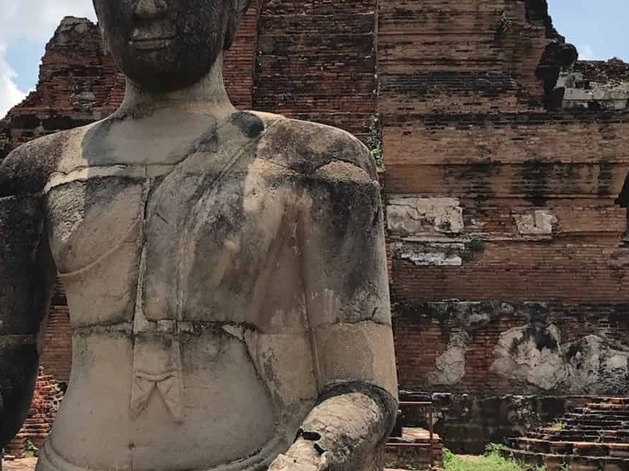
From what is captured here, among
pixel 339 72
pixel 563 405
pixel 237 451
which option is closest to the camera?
pixel 237 451

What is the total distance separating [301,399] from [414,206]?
35.5 ft

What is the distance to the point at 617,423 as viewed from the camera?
10.2 metres

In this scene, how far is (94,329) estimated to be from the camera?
3366mm

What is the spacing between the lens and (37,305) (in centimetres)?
362

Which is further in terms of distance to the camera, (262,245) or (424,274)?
(424,274)

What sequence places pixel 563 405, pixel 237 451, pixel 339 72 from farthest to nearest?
pixel 339 72 > pixel 563 405 > pixel 237 451

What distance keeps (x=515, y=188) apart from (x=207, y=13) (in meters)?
10.9

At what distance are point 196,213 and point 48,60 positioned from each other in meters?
16.2

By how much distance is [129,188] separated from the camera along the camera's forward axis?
3389 mm

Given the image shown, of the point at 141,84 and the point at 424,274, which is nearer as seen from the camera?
the point at 141,84

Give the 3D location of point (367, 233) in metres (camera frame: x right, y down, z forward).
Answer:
(0.16, -0.01, 3.41)

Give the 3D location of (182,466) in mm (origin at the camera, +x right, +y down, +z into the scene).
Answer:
(-385, 675, 3198)

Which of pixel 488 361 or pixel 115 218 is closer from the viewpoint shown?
pixel 115 218

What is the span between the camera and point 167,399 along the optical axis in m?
3.22

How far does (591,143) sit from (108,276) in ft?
37.8

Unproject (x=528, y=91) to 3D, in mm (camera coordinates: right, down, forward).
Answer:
(3386, -2311, 18332)

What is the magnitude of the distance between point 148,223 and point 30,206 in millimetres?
501

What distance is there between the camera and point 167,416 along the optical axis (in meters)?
3.23

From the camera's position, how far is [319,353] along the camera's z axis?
3.34 m

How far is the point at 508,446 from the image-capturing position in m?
10.8

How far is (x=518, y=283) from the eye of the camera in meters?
13.7

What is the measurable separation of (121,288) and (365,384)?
2.57 feet
